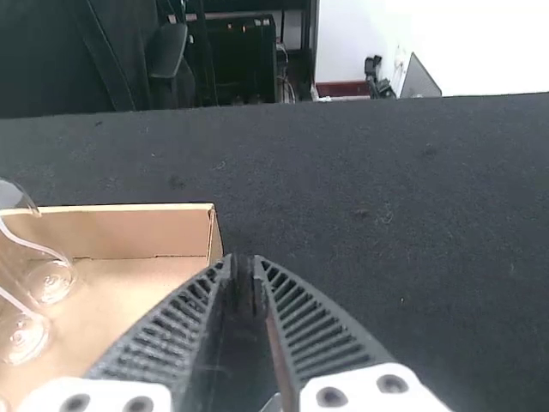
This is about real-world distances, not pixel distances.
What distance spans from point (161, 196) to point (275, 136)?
0.386ft

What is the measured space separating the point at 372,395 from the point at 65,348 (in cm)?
23.2

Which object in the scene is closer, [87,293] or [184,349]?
[184,349]

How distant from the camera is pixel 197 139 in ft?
1.205

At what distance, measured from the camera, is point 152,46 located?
0.780 meters

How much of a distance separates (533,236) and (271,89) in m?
1.272

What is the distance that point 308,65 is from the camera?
5.131 feet

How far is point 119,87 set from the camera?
650 mm

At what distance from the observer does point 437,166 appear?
324 mm

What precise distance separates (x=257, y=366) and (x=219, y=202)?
0.133 metres

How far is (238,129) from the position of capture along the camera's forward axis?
37.3 centimetres

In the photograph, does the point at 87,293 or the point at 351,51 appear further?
the point at 351,51

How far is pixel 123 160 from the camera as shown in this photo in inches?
13.89

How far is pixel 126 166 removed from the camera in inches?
13.71

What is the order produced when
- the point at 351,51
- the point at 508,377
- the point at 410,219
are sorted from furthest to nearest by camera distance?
the point at 351,51 → the point at 410,219 → the point at 508,377

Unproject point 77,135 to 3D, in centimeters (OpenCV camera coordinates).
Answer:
(-18.6, -6.5, 38.2)

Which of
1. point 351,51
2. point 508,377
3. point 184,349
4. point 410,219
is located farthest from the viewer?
point 351,51

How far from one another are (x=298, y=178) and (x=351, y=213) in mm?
55

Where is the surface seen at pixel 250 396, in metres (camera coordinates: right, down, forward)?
(-0.010, 0.108, 0.217)

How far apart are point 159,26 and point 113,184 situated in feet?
2.123

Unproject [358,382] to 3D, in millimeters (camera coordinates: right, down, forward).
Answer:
(18, 35, 77)

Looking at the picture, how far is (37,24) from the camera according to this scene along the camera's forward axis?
537 mm

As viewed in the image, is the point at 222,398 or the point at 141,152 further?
the point at 141,152
